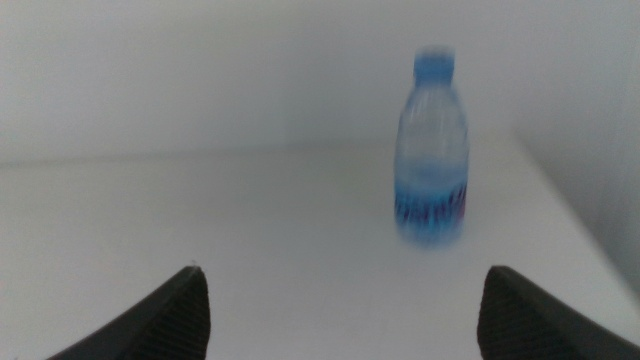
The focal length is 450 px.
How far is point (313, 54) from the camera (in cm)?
58.3
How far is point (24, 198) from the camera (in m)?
0.581
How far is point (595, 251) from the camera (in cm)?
39.2
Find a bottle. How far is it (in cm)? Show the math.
Location: (432, 143)
Edges: (396, 144), (468, 147)
Span in the image = √((468 − 396)² + (147 − 144)²) = 72 px
Actual span ≈ 6.1 cm
Distance = focal length × actual span ÷ span in the image = 450 × 6.1 ÷ 72 = 38.1 cm
